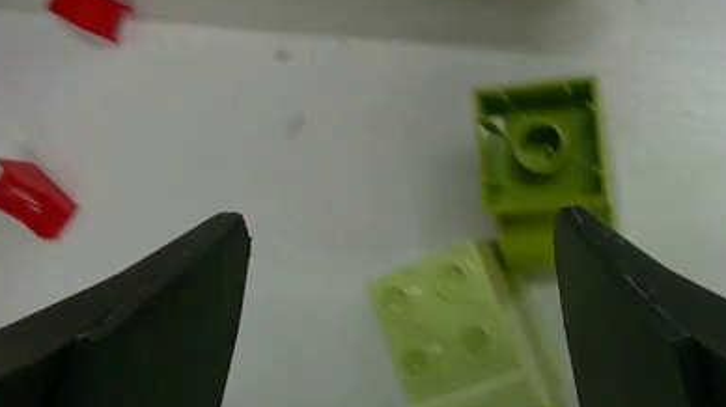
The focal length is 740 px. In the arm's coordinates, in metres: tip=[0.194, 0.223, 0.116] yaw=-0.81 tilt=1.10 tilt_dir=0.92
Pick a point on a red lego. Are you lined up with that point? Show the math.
Red lego: pixel (21, 191)
Spot straight below the gripper: (454, 236)
Error right in the image ≈ -0.181 m
Error up in the image ≈ 0.023 m
Image right, in the arm's axes = (cos(yaw), sin(yaw)) = (cos(-0.81), sin(-0.81)) = (0.689, -0.724)
Image up, in the arm's axes = (-sin(yaw), cos(yaw)) = (0.724, 0.689)
Move = error right · image right + error up · image up = -0.181 · (0.689, -0.724) + 0.023 · (0.724, 0.689) = (-0.108, 0.147) m
Goal = tip + move = (0.194, 0.223) + (-0.108, 0.147) = (0.086, 0.370) m
Distance to move = √((-0.108)² + 0.147²) = 0.182 m
Lined up (within 0.02 m)? 0.182 ≥ 0.02, so no
